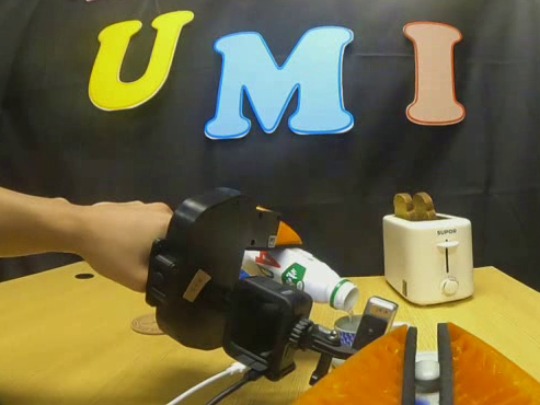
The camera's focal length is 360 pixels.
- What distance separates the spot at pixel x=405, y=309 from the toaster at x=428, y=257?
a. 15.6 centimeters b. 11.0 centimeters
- b
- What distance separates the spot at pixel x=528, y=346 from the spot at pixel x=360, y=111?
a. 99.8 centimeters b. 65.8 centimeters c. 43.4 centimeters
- b
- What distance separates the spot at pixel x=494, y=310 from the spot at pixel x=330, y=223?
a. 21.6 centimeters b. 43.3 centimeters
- b
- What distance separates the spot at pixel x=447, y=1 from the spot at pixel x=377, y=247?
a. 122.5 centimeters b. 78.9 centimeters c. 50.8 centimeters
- b
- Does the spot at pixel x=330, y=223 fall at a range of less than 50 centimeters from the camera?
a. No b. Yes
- a
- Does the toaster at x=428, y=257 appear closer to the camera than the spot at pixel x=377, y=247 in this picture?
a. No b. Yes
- b
